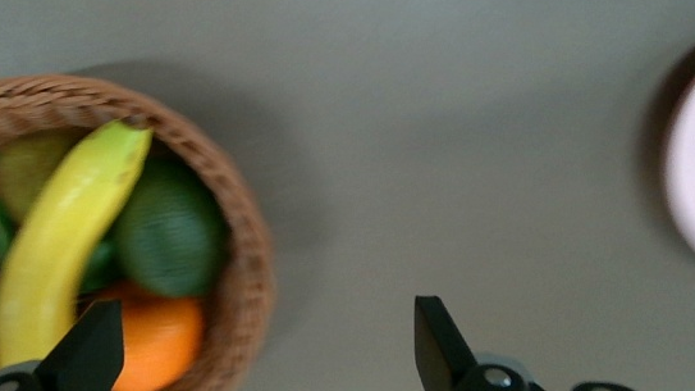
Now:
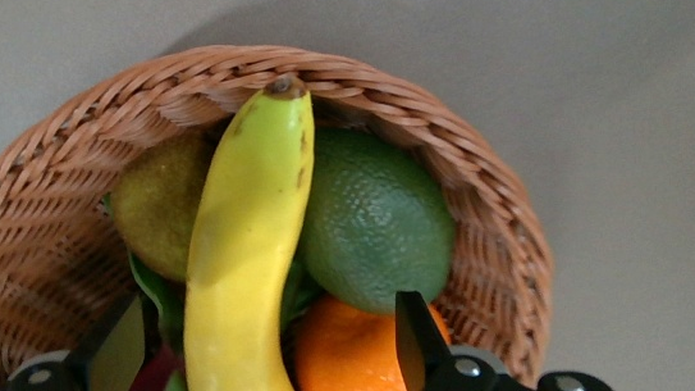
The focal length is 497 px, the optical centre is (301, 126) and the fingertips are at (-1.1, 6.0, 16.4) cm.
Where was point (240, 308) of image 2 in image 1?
[51, 247]
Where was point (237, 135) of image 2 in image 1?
[93, 139]
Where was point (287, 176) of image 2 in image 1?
[111, 173]
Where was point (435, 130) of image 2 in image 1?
[224, 181]
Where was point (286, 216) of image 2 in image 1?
[102, 198]
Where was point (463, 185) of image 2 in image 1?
[235, 225]
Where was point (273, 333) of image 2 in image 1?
[70, 274]
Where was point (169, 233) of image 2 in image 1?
[29, 190]
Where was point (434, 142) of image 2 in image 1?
[220, 189]
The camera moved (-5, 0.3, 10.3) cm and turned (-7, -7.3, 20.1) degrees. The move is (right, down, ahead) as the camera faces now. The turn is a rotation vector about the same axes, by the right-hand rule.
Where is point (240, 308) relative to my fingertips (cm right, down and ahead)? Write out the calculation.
In image 1: (51, 247)
Lens distortion: small
With the camera's turn undone = (51, 247) rotated by (7, 7.3, -20.1) degrees = (172, 243)
Shift in x = 172 - 240 = -68 px
Pixels from centre = 172 - 301 = -129 px
Depth = (focal length * move right - pixels from centre * move ahead) / shift = (497 * (-5) - (-129) * 10.3) / (-68) = (-2485 - (-1328.7)) / (-68) = -1156.3 / (-68) = 17.0 cm
Right of the camera = (x - centre x) * depth / focal length = (240 - 301) * 17.0 / 497 = -2.1 cm
Down from the camera = (y - centre y) * depth / focal length = (308 - 126) * 17.0 / 497 = 6.2 cm
From the fingertips = (right, down, depth) - fingertips = (-2.1, 6.2, 17.0) - (-1.1, 6.0, 16.4) = (-1.0, 0.2, 0.6) cm
Between the fingers? yes
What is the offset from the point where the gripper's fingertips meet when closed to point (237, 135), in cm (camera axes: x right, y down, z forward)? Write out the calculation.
In image 1: (93, 139)
Lens distortion: small
With the camera's turn undone = (93, 139) rotated by (7, 7.3, -20.1) degrees = (169, 137)
Shift in x = 169 - 237 = -68 px
Pixels from centre = 169 - 301 = -132 px
Depth = (focal length * move right - pixels from centre * move ahead) / shift = (497 * (-5) - (-132) * 10.3) / (-68) = (-2485 - (-1359.6)) / (-68) = -1125.4 / (-68) = 16.6 cm
Right of the camera = (x - centre x) * depth / focal length = (237 - 301) * 16.6 / 497 = -2.1 cm
Down from the camera = (y - centre y) * depth / focal length = (135 - 126) * 16.6 / 497 = 0.3 cm
From the fingertips = (right, down, depth) - fingertips = (-2.1, 0.3, 16.6) - (-1.1, 6.0, 16.4) = (-1.0, -5.7, 0.2) cm
Between the fingers? no
